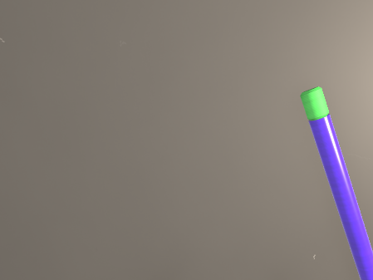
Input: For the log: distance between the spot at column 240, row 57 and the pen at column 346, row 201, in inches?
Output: 3.2
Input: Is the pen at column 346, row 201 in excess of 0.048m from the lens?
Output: yes
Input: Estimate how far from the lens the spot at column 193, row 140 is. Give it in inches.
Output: 4.9
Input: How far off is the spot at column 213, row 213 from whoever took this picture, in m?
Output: 0.127
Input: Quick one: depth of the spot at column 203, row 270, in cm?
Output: 13.2
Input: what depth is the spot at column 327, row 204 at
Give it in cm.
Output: 11.9
